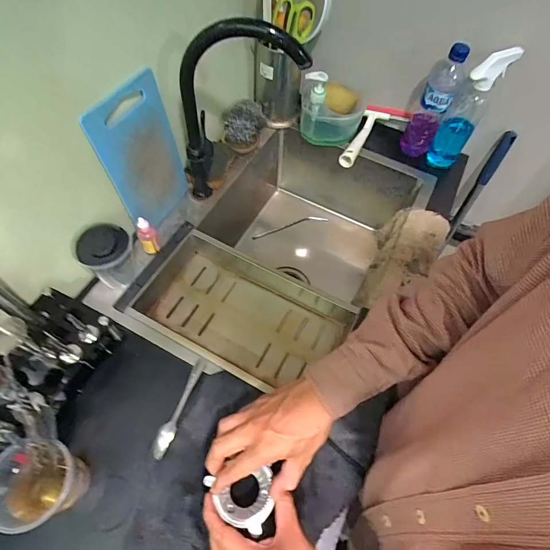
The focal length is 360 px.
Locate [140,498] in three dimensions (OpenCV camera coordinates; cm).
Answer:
(-17.4, 28.9, 46.3)

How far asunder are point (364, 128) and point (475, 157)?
260 millimetres

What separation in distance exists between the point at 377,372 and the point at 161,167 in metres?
0.48

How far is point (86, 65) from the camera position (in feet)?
1.61

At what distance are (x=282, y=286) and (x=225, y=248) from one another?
12.9cm

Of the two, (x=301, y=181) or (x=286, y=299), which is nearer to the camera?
(x=286, y=299)

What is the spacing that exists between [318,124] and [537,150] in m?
0.48

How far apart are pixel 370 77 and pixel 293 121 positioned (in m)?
0.19

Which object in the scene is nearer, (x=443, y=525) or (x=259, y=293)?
(x=443, y=525)

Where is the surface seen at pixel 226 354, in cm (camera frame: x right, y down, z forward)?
(-8.3, 13.5, 60.9)

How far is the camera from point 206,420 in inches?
20.04

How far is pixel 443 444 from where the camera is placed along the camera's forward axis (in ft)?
1.02

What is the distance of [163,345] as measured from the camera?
0.56 metres

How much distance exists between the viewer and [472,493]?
0.27 metres

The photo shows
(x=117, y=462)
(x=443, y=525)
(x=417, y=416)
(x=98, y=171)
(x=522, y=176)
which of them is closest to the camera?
(x=443, y=525)

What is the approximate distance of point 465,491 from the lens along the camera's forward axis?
28.0 centimetres

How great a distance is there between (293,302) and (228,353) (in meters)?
0.15

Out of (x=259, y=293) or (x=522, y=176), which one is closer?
(x=259, y=293)

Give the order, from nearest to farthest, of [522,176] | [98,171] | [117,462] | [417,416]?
[417,416] < [117,462] < [98,171] < [522,176]

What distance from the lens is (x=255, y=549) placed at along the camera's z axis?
377 millimetres

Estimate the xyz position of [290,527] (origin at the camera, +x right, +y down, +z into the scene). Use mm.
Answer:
(18, 285, 405)

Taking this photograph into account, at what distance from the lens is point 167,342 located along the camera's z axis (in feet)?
1.86

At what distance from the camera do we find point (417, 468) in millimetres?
347
